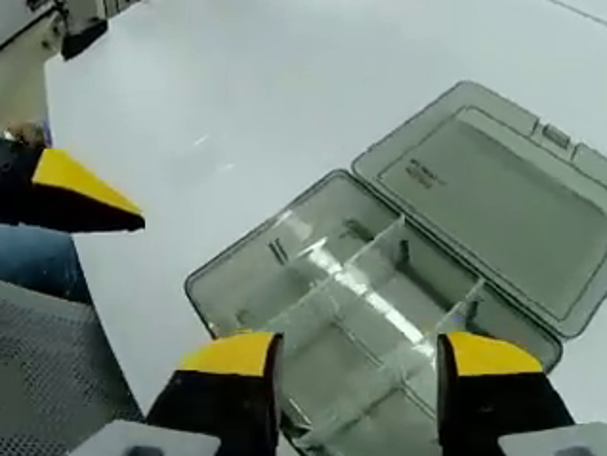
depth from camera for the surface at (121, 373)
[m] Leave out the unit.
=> 0.262
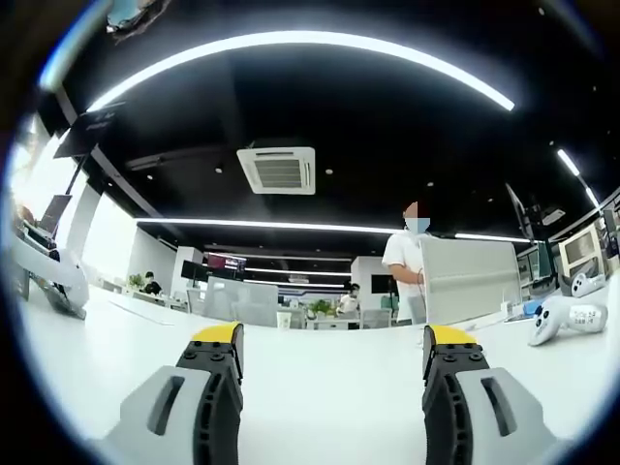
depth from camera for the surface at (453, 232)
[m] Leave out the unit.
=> 3.953
